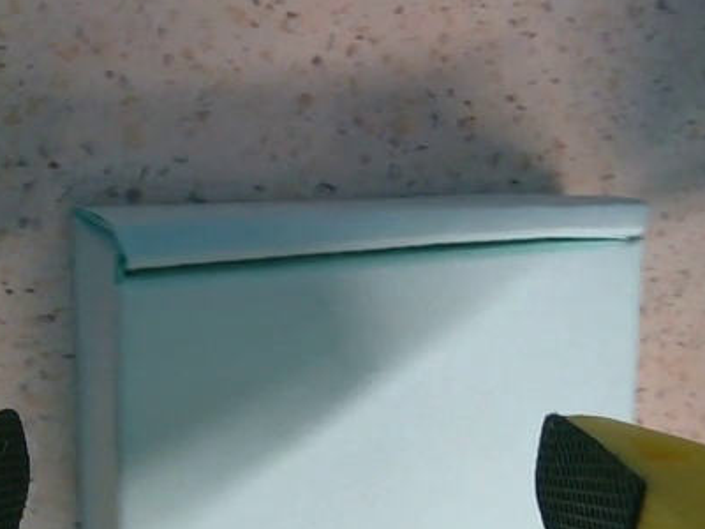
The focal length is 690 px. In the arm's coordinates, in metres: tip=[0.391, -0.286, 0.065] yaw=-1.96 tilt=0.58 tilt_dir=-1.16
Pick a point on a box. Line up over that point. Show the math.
Box: pixel (362, 409)
Where the gripper would land: (254, 421)
Gap right in the picture: about 0.019 m
Gap up in the picture: about -0.001 m
Picture right, in the arm's axes = (cos(yaw), sin(yaw)) = (cos(-1.96), sin(-1.96)) = (-0.379, -0.925)
Picture up, in the arm's axes = (-sin(yaw), cos(yaw)) = (0.925, -0.379)
Move = gap right * picture right + gap up * picture up = 0.019 * (-0.379, -0.925) + (-0.001) * (0.925, -0.379) = (-0.008, -0.017) m
Target = tip + move = (0.391, -0.286) + (-0.008, -0.017) = (0.383, -0.303) m
Length of the move = sqrt((-0.008)^2 + (-0.017)^2) = 0.019 m
Lined up already (within 0.02 m)? 0.019 < 0.02, so yes
